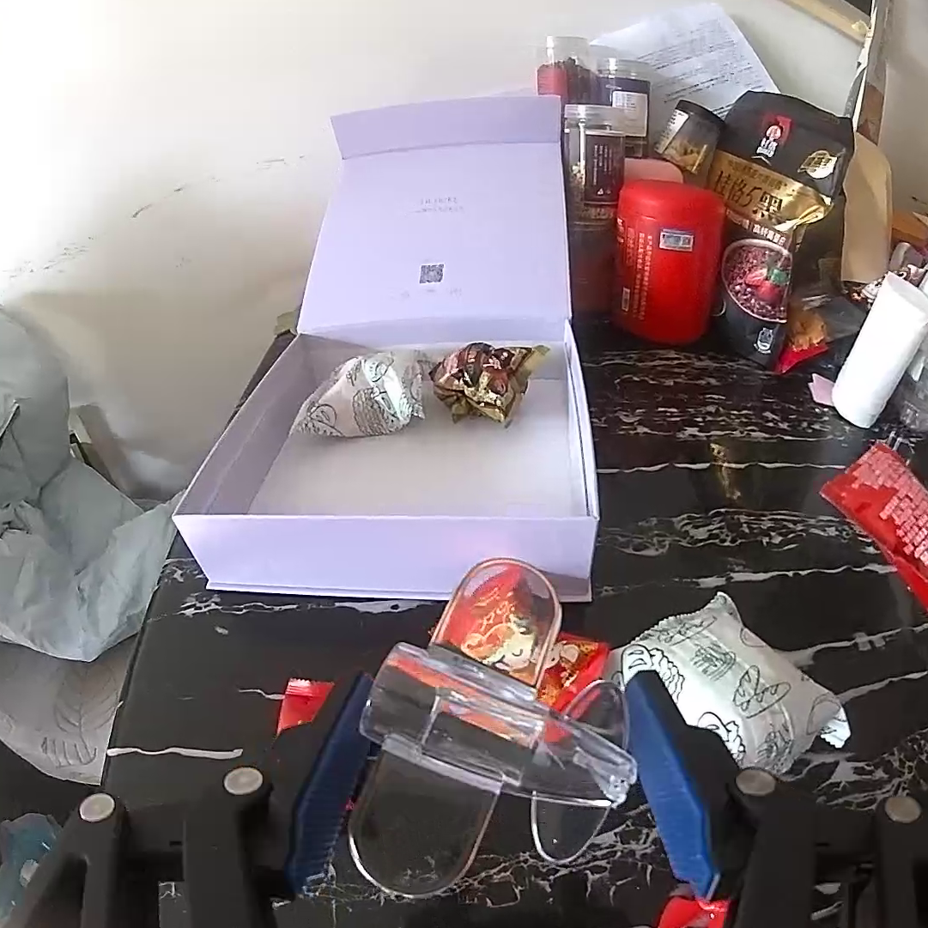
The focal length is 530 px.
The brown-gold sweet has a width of 0.066 m.
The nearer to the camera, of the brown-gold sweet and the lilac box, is the brown-gold sweet.
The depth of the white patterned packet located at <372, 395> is 0.351 m.
